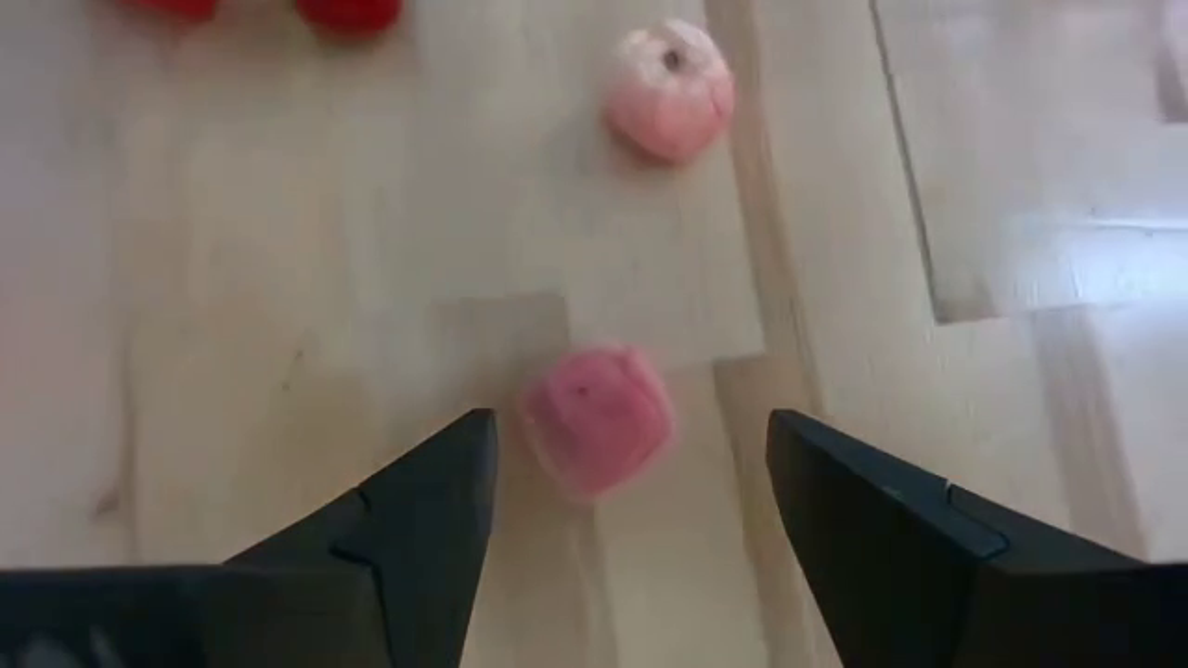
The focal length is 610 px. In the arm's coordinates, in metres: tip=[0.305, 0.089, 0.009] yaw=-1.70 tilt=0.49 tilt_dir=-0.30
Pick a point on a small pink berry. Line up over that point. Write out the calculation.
Small pink berry: pixel (594, 422)
Spot straight below the gripper: (647, 437)
Gap right in the image ≈ -0.009 m
Gap up in the image ≈ 0.003 m
Image right, in the arm's axes = (cos(yaw), sin(yaw)) = (cos(-1.70), sin(-1.70)) = (-0.129, -0.992)
Image up, in the arm's axes = (-sin(yaw), cos(yaw)) = (0.992, -0.129)
Move = gap right * image right + gap up * image up = -0.009 * (-0.129, -0.992) + 0.003 * (0.992, -0.129) = (0.004, 0.009) m
New position = tip + move = (0.305, 0.089) + (0.004, 0.009) = (0.309, 0.098) m
Length of the move = sqrt(0.004^2 + 0.009^2) = 0.010 m
Lined up before the move (within 0.02 m)? 0.010 < 0.02, so yes
